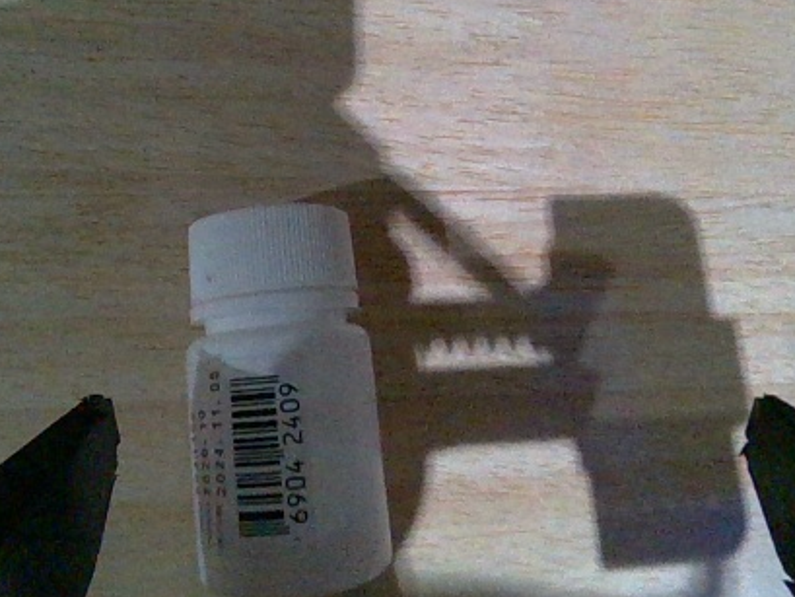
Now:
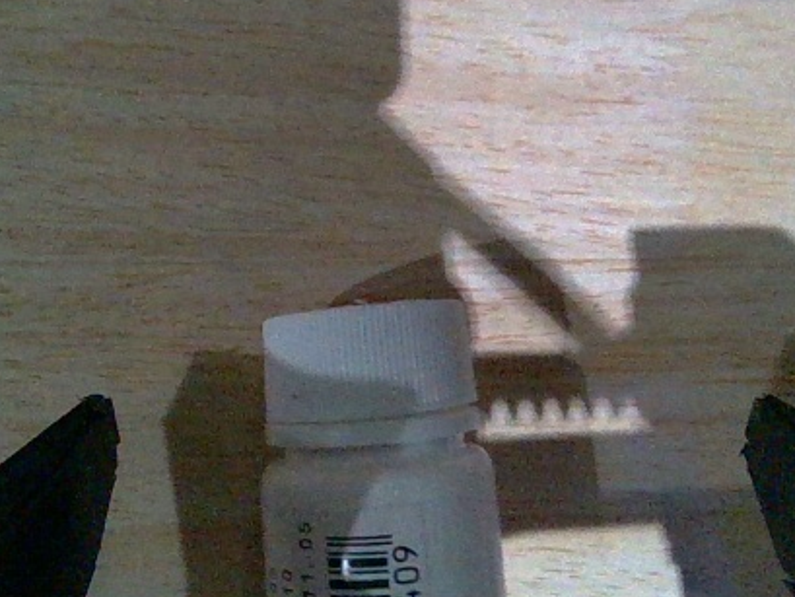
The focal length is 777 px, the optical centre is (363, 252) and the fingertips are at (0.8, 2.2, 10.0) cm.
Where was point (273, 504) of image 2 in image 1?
[194, 362]
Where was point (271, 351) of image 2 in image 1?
[193, 244]
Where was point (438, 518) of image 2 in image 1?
[317, 366]
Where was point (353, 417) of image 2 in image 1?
[252, 291]
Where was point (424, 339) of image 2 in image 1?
[312, 232]
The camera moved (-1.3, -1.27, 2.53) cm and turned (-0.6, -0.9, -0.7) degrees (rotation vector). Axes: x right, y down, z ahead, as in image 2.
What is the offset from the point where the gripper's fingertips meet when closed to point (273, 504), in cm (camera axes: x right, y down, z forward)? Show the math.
Match in image 1: (194, 362)
Lens distortion: small
Without the rotation = (194, 362) rotated by (0.6, 0.9, 0.7) degrees = (206, 351)
Shift in y = 351 - 504 = -153 px
Pixels from centre = 351 - 252 = 99 px
Depth = (focal length · move down - pixels from centre · move ahead) / shift = (777 · (-1.27) - 99 · 2.53) / (-153) = (-986.79 - 250.47) / (-153) = -1237.26 / (-153) = 8.1 cm
Right of the camera = (x - centre x) · depth / focal length = (273 - 363) · 8.1 / 777 = -0.9 cm
Down from the camera = (y - centre y) · depth / focal length = (504 - 252) · 8.1 / 777 = 2.6 cm
From the fingertips = (right, down, depth) - fingertips = (-0.9, 2.6, 8.1) - (0.8, 2.2, 10.0) = (-1.7, 0.4, -1.9) cm
Between the fingers? yes
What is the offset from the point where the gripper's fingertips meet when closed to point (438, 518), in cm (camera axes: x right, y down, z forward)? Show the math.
Match in image 1: (317, 366)
Lens distortion: small
Without the rotation = (317, 366) rotated by (0.6, 0.9, 0.7) degrees = (328, 357)
Shift in y = 357 - 518 = -161 px
Pixels from centre = 357 - 252 = 105 px
Depth = (focal length · move down - pixels from centre · move ahead) / shift = (777 · (-1.27) - 105 · 2.53) / (-161) = (-986.79 - 265.65) / (-161) = -1252.44 / (-161) = 7.8 cm
Right of the camera = (x - centre x) · depth / focal length = (438 - 363) · 7.8 / 777 = 0.8 cm
Down from the camera = (y - centre y) · depth / focal length = (518 - 252) · 7.8 / 777 = 2.7 cm
From the fingertips = (right, down, depth) - fingertips = (0.8, 2.7, 7.8) - (0.8, 2.2, 10.0) = (0.0, 0.5, -2.2) cm
Between the fingers? yes
